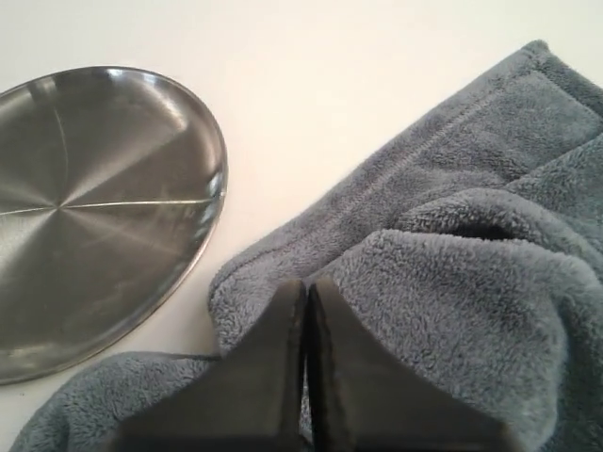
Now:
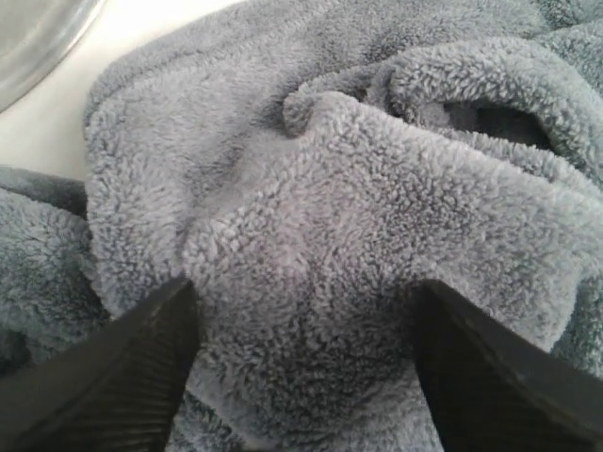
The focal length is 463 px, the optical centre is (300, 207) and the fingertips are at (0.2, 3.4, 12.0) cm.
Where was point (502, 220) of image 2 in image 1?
[481, 272]
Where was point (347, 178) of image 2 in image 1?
[381, 267]
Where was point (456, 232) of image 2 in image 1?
[459, 287]
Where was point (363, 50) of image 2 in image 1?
[382, 225]
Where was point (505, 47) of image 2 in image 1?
[467, 194]
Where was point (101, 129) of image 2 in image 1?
[222, 295]
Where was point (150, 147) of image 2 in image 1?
[253, 300]
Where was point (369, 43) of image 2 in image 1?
[385, 220]
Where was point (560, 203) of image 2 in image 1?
[515, 253]
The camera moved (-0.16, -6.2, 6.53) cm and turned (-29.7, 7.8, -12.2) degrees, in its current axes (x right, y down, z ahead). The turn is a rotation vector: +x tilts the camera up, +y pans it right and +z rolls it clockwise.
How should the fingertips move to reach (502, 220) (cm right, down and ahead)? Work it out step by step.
In image 1: (481, 272)
Lens distortion: small
With the camera's turn undone = (481, 272) rotated by (29.7, -7.8, 12.2) degrees = (426, 59)
Disparity in y = 59 - 220 = -161 px
Pixels from centre = 59 - 207 = -148 px
Depth = (focal length * move down - pixels from centre * move ahead) / disparity = (463 * (-6.2) - (-148) * 6.53) / (-161) = (-2870.6 - (-966.44)) / (-161) = -1904.16 / (-161) = 11.8 cm
Right of the camera = (x - centre x) * depth / focal length = (502 - 300) * 11.8 / 463 = 5.1 cm
Down from the camera = (y - centre y) * depth / focal length = (220 - 207) * 11.8 / 463 = 0.3 cm
Offset = (right, down, depth) - fingertips = (5.1, 0.3, 11.8) - (0.2, 3.4, 12.0) = (4.9, -3.1, -0.2) cm
Between the fingers? no
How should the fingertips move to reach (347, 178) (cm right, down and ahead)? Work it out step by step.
In image 1: (381, 267)
Lens distortion: small
With the camera's turn undone = (381, 267) rotated by (29.7, -7.8, 12.2) degrees = (331, 30)
Disparity in y = 30 - 178 = -148 px
Pixels from centre = 30 - 207 = -177 px
Depth = (focal length * move down - pixels from centre * move ahead) / disparity = (463 * (-6.2) - (-177) * 6.53) / (-148) = (-2870.6 - (-1155.81)) / (-148) = -1714.79 / (-148) = 11.6 cm
Right of the camera = (x - centre x) * depth / focal length = (347 - 300) * 11.6 / 463 = 1.2 cm
Down from the camera = (y - centre y) * depth / focal length = (178 - 207) * 11.6 / 463 = -0.7 cm
Offset = (right, down, depth) - fingertips = (1.2, -0.7, 11.6) - (0.2, 3.4, 12.0) = (1.0, -4.1, -0.4) cm
Between the fingers? no
